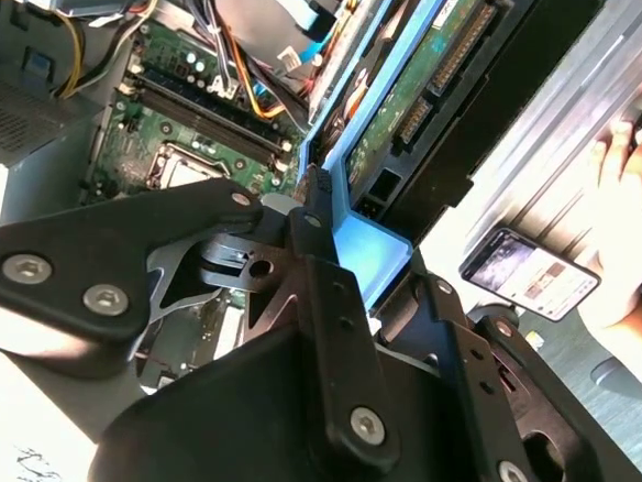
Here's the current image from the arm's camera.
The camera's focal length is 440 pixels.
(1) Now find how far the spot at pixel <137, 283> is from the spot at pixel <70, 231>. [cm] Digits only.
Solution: 1.6
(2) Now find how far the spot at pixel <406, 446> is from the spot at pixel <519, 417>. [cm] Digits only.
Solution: 4.3
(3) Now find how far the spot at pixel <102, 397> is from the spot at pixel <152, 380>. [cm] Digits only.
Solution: 33.8
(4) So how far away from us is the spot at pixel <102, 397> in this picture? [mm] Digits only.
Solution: 64
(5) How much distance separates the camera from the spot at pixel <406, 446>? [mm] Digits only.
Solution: 71
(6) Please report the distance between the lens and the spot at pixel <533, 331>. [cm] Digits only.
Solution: 167.0
